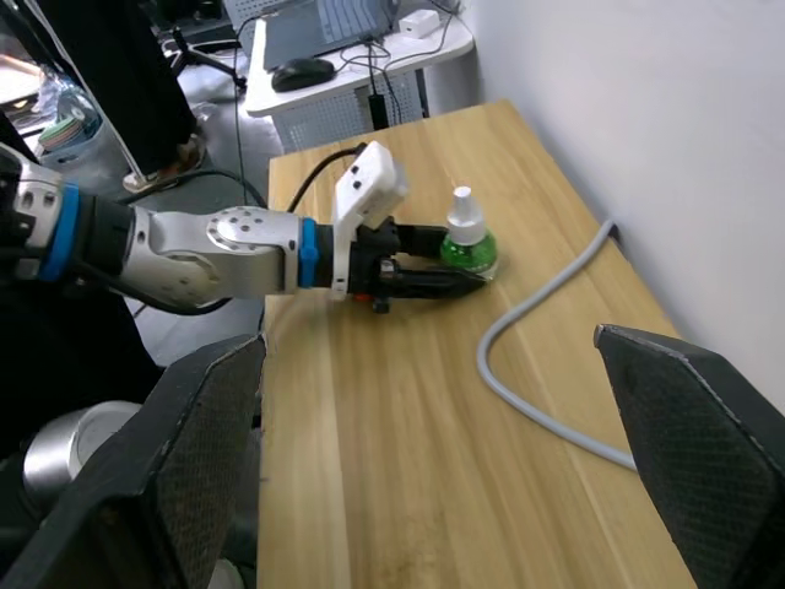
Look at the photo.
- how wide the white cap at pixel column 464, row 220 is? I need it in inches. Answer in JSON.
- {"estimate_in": 1.1}
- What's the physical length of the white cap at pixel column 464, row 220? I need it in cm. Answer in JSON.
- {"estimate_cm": 4.6}
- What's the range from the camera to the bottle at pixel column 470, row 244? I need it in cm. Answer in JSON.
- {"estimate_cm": 38.9}
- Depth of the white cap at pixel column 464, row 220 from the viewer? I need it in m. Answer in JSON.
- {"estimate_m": 0.376}
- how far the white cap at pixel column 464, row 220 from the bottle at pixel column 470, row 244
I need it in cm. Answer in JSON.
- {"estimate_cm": 2.3}
